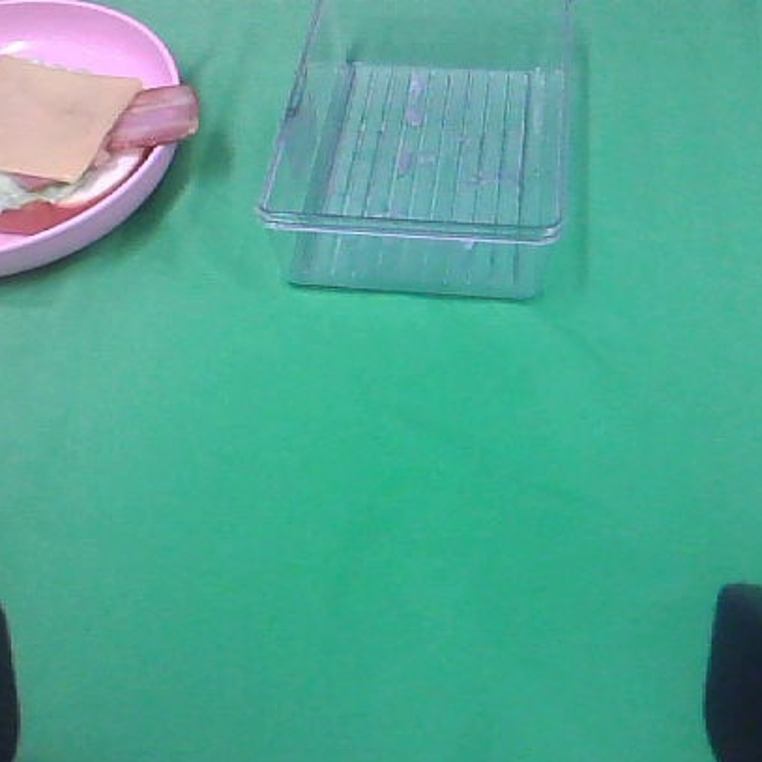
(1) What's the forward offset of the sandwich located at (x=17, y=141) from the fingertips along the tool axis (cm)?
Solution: 36 cm or so.
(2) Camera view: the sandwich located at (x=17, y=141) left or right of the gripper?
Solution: My answer: left.
